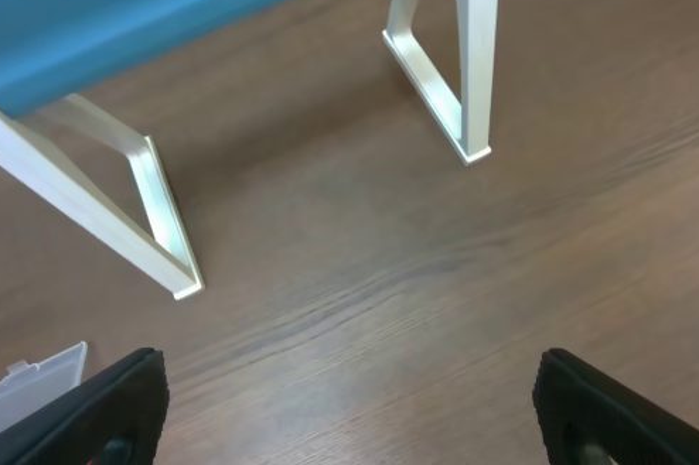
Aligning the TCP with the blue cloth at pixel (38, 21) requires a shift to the left.
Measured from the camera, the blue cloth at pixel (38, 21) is 8.3 inches away.
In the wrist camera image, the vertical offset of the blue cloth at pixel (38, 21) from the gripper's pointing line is 2.0 inches up.
